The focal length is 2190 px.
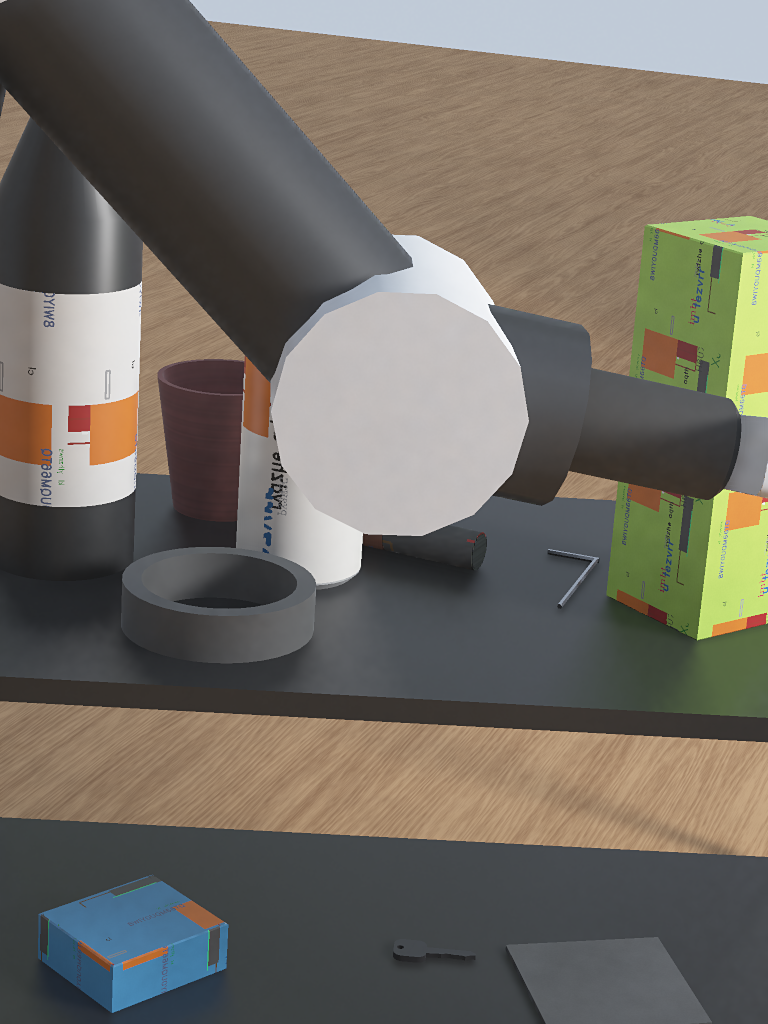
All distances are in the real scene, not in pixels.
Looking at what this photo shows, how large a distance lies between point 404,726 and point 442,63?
374.8 centimetres

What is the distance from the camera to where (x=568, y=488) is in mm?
2116

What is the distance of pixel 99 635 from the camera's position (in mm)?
1056

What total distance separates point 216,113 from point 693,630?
0.420 metres

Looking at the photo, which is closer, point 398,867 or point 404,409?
point 404,409

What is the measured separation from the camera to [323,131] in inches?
159.94

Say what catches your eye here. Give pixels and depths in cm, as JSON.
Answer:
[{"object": "hex key", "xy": [581, 577], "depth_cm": 116.8}]

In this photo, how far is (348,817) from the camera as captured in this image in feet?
4.677

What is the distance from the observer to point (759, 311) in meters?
1.054

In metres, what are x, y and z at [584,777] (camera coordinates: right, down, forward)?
(0.138, 0.182, 1.506)

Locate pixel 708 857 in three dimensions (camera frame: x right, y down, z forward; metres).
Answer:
(0.204, 0.217, 1.378)

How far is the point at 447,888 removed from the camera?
1318 mm

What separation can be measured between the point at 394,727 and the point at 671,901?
1.000ft

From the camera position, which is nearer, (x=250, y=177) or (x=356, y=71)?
(x=250, y=177)

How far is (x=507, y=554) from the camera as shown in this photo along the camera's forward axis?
1203 millimetres

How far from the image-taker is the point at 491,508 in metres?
1.277

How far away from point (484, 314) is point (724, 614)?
34.3 cm

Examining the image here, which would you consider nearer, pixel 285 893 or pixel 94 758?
pixel 285 893
